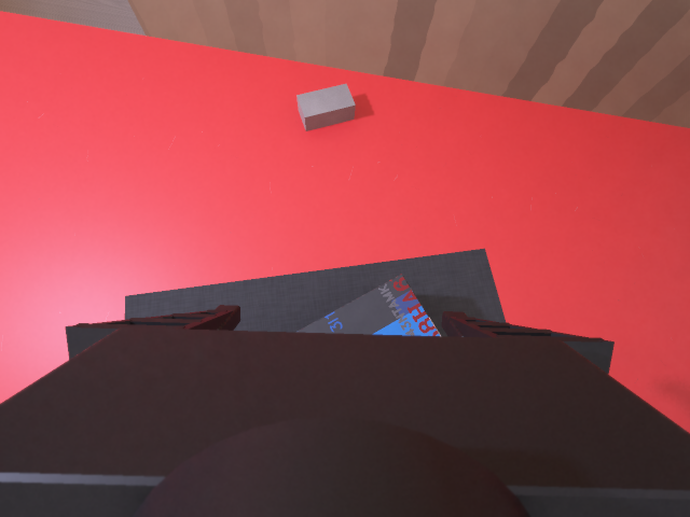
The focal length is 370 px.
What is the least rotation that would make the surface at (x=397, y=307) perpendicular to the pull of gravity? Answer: 0°
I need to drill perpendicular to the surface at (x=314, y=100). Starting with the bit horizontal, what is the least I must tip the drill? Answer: 90°
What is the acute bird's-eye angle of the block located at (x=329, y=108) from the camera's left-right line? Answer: 19°
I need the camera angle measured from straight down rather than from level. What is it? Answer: 19°
